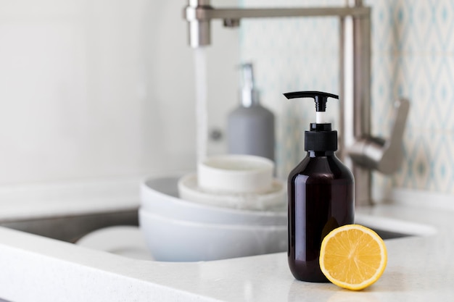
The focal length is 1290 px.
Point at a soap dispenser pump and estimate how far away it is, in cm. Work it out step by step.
Position in the image: (316, 194)
Edges: (309, 281), (325, 93)
Size in the image = √((325 − 309)² + (281 − 93)²) = 189 px
Physical size ≈ 18.9 cm
Depth = focal length × physical size ÷ size in the image = 1290 × 18.9 ÷ 189 = 129.0 cm
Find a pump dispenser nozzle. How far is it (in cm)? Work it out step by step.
Position in the image: (320, 127)
Edges: (310, 91), (325, 151)
Size in the image = √((325 − 310)² + (151 − 91)²) = 62 px
Physical size ≈ 6.1 cm
Depth = focal length × physical size ÷ size in the image = 1290 × 6.1 ÷ 62 = 126.9 cm
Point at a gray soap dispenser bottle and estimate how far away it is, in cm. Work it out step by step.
Position in the image: (250, 122)
Edges: (246, 63), (253, 154)
Size in the image = √((253 − 246)² + (154 − 63)²) = 91 px
Physical size ≈ 13.7 cm
Depth = focal length × physical size ÷ size in the image = 1290 × 13.7 ÷ 91 = 194.2 cm
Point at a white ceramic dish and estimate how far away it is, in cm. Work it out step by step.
Position in the image: (208, 240)
Edges: (143, 232), (286, 242)
Size in the image = √((286 − 143)² + (242 − 232)²) = 143 px
Physical size ≈ 17.6 cm
Depth = focal length × physical size ÷ size in the image = 1290 × 17.6 ÷ 143 = 158.8 cm
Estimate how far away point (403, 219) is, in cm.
167.9
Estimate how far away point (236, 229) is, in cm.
155.0
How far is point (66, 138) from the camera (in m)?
1.983
